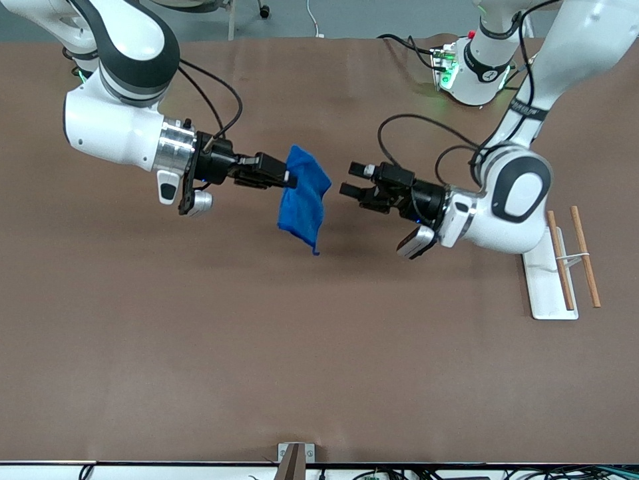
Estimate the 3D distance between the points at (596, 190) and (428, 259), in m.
0.514
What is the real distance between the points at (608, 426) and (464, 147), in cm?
76.1
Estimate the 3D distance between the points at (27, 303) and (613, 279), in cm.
148.0
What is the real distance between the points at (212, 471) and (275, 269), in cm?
48.5
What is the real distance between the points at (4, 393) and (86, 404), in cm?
19.9
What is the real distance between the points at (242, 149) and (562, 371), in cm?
98.7
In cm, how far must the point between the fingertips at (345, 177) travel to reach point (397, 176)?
10.3
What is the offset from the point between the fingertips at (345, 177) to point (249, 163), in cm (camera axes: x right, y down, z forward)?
-16.2, -0.7, -11.0
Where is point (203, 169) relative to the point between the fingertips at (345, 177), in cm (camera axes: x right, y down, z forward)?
-23.2, 0.4, -11.3
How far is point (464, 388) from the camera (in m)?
1.008
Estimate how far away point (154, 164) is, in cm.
63.8
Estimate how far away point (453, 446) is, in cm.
96.7
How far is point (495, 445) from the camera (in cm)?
96.7
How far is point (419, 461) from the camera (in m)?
0.960
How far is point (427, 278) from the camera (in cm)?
110.7
